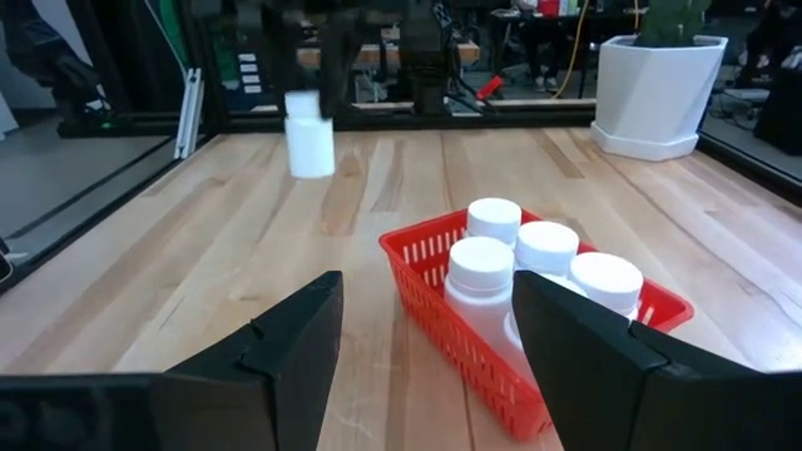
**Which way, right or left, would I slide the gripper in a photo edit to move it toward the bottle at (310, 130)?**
Left.

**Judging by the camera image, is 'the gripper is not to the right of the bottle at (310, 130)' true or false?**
False.

